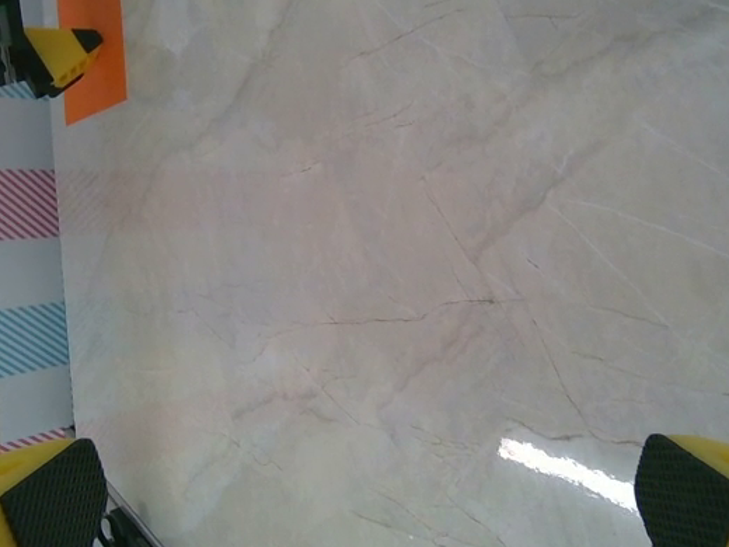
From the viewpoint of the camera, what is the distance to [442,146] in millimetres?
217

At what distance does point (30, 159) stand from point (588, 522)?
733 mm

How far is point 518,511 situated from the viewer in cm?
21.1

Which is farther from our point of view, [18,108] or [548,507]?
[18,108]

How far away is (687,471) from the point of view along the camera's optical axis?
0.080 m

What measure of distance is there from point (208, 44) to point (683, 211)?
29.9 centimetres

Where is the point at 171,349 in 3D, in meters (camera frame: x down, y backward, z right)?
(0.061, -0.442, -0.155)

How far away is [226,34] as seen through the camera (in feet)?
1.080

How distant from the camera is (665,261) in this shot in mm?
161

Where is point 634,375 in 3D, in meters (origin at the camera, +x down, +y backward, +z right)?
(0.032, -0.172, 0.084)

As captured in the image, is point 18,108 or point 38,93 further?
point 18,108

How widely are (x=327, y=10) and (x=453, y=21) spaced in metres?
0.079

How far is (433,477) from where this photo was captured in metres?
0.242

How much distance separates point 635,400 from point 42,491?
161 mm

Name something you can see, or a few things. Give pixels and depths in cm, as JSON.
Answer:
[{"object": "narrow orange strip", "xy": [97, 80], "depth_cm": 50.9}]

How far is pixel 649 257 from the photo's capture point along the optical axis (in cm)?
16.4

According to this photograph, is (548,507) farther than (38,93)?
No

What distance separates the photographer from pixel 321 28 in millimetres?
263
